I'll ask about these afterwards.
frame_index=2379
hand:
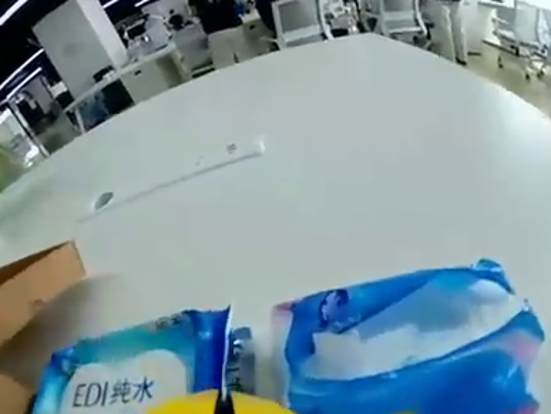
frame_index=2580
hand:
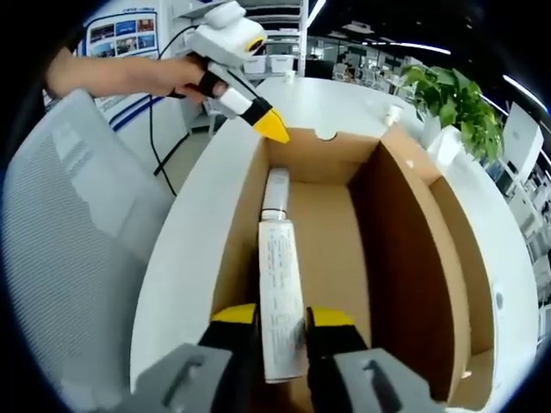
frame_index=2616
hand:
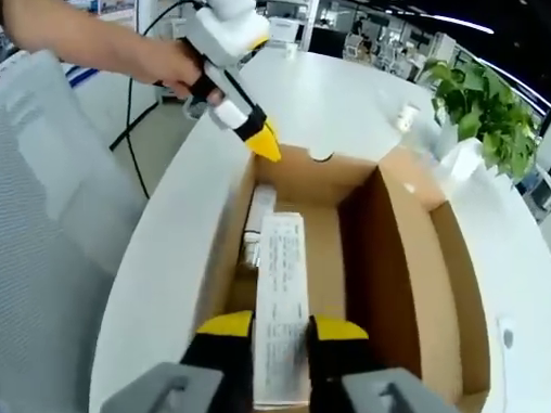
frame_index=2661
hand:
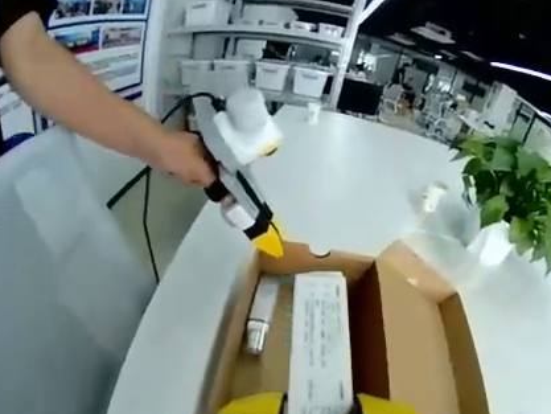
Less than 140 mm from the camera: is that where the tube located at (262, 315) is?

no

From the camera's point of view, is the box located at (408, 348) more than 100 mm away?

yes

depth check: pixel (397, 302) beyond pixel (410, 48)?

no

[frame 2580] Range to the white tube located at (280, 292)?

106 mm

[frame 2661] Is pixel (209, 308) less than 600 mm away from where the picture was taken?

yes

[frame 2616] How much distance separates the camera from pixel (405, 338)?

140 mm

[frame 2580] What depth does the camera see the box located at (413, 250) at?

133 mm

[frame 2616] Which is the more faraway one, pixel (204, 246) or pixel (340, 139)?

pixel (340, 139)

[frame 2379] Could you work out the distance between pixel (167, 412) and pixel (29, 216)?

679 mm

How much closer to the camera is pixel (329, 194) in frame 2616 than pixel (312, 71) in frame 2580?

1510 mm

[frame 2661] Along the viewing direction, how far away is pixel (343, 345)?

113 mm

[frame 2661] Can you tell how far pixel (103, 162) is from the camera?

1716 mm

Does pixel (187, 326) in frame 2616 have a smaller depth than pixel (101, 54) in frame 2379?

yes

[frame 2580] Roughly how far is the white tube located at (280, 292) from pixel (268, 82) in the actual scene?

1197 mm

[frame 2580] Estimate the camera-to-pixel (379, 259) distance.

187 mm

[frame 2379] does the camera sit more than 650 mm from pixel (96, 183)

no

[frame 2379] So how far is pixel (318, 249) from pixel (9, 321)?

249 mm

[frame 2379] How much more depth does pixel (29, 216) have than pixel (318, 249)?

278 mm

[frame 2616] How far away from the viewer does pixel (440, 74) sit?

376 mm

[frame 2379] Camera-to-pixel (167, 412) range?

78 mm

